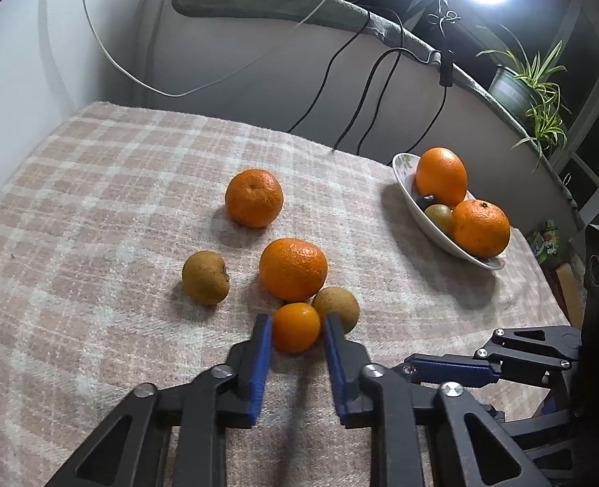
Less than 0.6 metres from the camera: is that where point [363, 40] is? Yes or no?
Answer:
yes
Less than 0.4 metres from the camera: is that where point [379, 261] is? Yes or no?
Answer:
yes
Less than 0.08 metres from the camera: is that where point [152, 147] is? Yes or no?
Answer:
no
